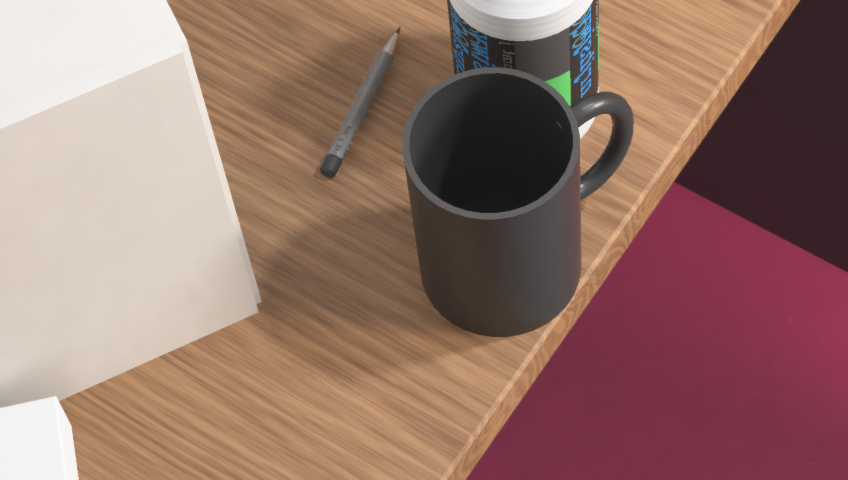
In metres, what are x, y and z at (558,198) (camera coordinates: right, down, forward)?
(0.057, -0.018, 0.941)

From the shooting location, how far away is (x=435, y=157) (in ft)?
3.295

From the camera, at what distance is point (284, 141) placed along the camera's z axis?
3.569 ft

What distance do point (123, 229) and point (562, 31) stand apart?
0.702 ft

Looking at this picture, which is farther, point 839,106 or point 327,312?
point 839,106

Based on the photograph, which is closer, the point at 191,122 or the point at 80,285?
the point at 191,122

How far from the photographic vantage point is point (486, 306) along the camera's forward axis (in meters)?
1.002

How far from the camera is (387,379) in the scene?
1022mm

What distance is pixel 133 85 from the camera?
0.855 meters

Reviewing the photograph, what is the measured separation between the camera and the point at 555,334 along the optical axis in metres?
1.040

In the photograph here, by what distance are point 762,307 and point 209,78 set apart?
96.0 centimetres

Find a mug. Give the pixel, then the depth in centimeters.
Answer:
(497,168), 103.7 centimeters

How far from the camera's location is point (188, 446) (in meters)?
1.012

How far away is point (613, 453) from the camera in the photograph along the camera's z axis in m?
1.909

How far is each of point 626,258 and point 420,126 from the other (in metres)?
1.049

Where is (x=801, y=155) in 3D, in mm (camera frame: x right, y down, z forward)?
(317, -71, 1865)

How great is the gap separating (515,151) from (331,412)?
147 millimetres

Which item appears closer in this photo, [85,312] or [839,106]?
[85,312]
